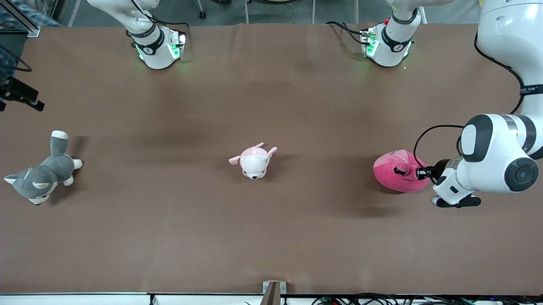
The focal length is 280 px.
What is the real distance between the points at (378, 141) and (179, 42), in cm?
101.9
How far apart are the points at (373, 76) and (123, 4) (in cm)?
103.1
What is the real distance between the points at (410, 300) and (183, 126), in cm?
107.1
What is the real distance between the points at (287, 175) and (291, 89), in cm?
39.4
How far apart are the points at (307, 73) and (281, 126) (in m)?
0.29
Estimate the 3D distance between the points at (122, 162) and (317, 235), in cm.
82.4
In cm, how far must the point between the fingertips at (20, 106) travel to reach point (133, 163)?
50.3
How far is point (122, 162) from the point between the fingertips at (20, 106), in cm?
50.5
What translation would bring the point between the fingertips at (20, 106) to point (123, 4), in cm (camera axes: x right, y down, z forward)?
7.8, -40.3, 30.4
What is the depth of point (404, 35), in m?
1.12
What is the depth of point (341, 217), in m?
1.04
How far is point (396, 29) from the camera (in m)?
1.10
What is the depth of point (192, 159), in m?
1.14
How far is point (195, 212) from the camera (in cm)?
106.1
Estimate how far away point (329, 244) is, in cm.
101.1
